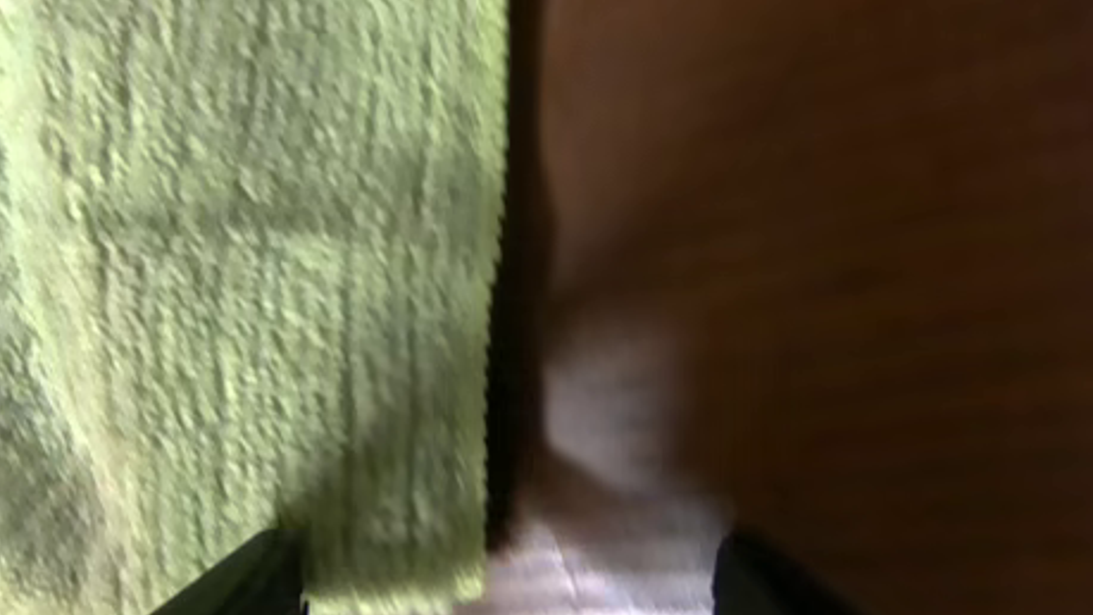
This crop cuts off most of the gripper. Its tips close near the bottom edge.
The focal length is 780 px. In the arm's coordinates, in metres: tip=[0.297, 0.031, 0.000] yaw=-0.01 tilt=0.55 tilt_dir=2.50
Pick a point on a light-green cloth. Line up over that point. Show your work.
Light-green cloth: pixel (125, 94)
Spot straight below the gripper: (544, 549)
Error right in the picture ≈ -0.056 m
Error up in the picture ≈ 0.062 m
Picture right, in the arm's axes = (cos(yaw), sin(yaw)) = (cos(-0.01), sin(-0.01)) = (1.000, -0.010)
Picture up, in the arm's axes = (-sin(yaw), cos(yaw)) = (0.010, 1.000)
Move = error right × picture right + error up × picture up = -0.056 × (1.000, -0.010) + 0.062 × (0.010, 1.000) = (-0.055, 0.063) m
New position = tip + move = (0.297, 0.031) + (-0.055, 0.063) = (0.242, 0.094) m
Length of the move = √((-0.055)² + 0.063²) = 0.084 m
Lined up before moving (within 0.02 m)? 0.084 ≥ 0.02, so no
